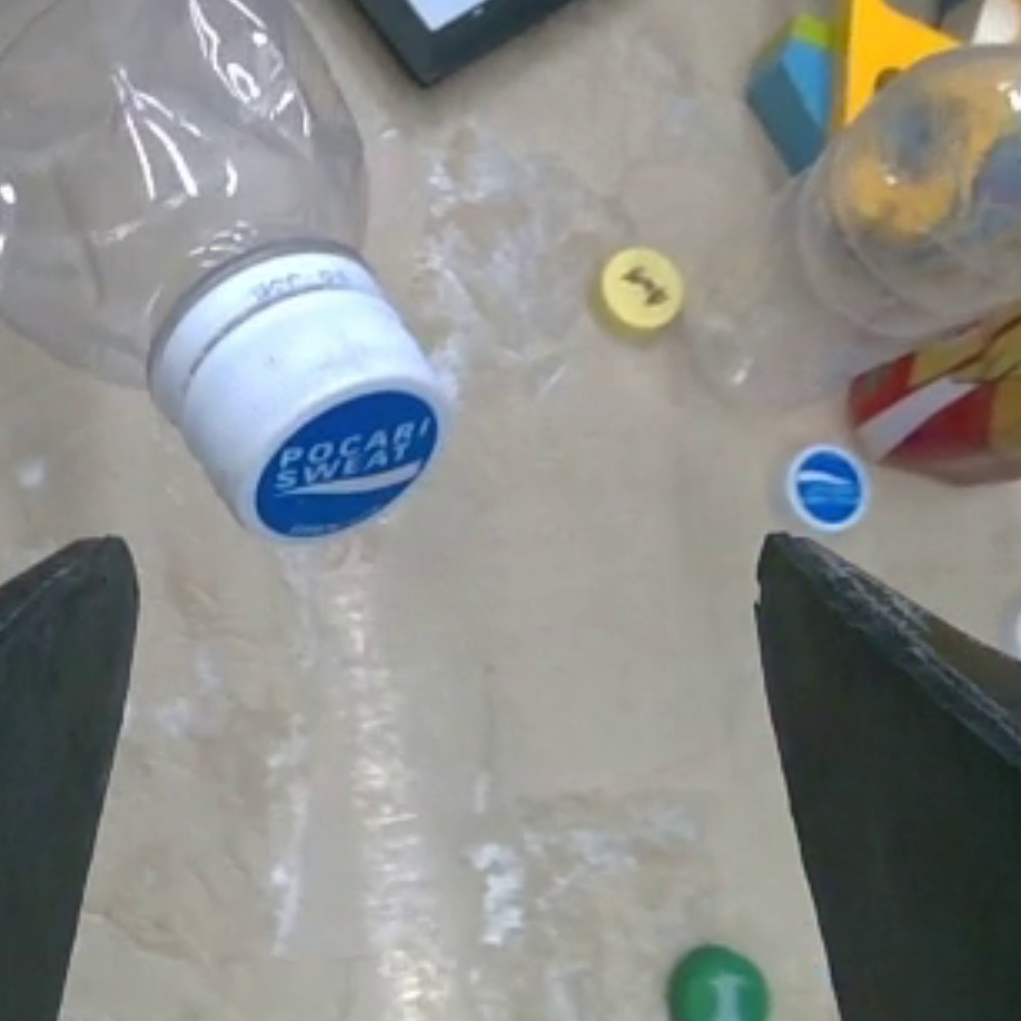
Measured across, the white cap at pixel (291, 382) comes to 2.9 cm.
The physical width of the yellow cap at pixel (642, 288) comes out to 2.9 cm.
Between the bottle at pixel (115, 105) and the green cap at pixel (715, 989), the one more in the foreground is the bottle.
